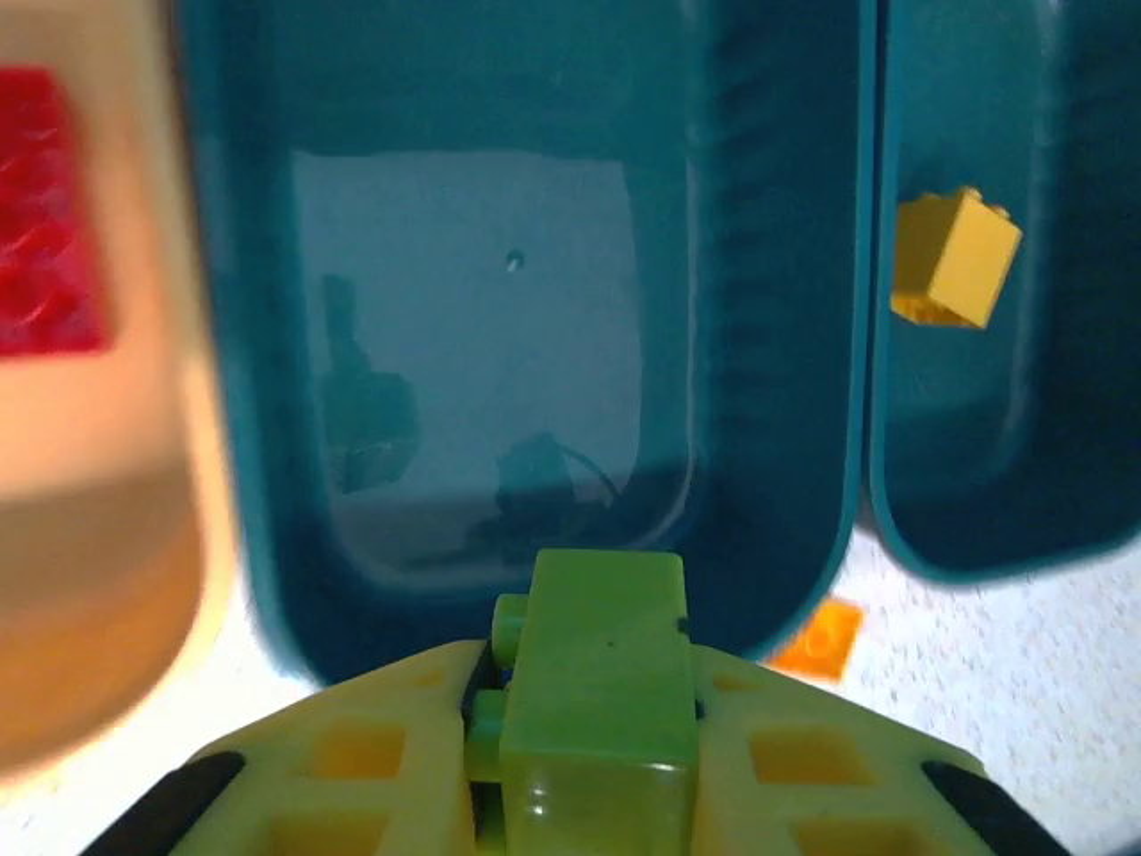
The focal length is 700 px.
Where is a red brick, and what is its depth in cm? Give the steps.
Pixel: (36, 214)
Opposite edges: (55, 79), (55, 353)
Span in pixels = 353 - 79 = 274 px
True span: about 6.3 cm
Depth = focal length * true span / span in pixels = 700 * 6.3 / 274 = 16.1 cm
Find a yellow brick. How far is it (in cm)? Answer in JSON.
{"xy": [954, 259], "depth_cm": 24.5}
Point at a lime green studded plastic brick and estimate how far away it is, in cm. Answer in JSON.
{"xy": [598, 660], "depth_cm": 7.4}
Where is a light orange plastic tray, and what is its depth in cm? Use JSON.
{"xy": [107, 535], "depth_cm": 18.8}
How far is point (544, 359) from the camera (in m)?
0.228
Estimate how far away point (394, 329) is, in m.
0.209
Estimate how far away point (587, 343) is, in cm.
23.3
